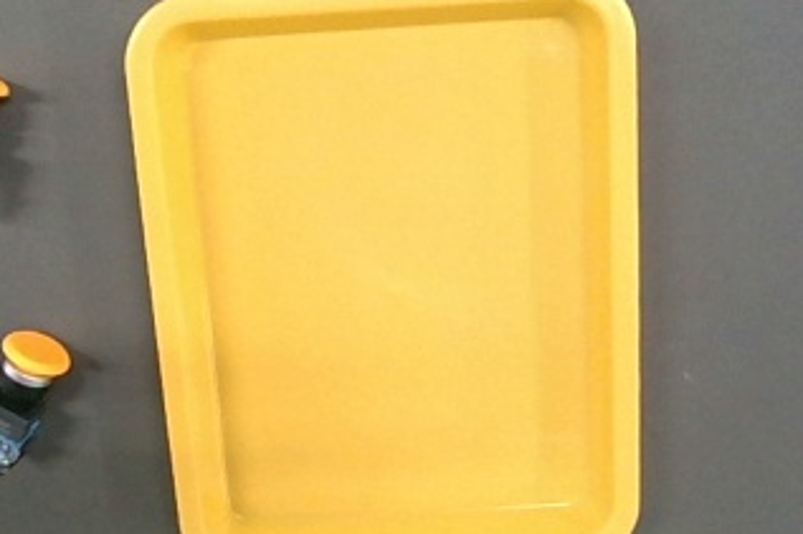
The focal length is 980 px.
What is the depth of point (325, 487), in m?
0.590
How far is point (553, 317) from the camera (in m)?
0.562
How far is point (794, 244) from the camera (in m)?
0.551
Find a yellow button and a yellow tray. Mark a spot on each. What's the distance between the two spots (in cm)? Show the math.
Yellow button: at (34, 350), depth ~ 56.1 cm
Yellow tray: at (388, 170), depth ~ 54.7 cm
Offset across the image ~ 22.7 cm
Depth offset = 56.1 - 54.7 = 1.4 cm
Total distance = sqrt(offset across the image**2 + depth offset**2) = sqrt(22.7**2 + 1.4**2) = 22.7 cm
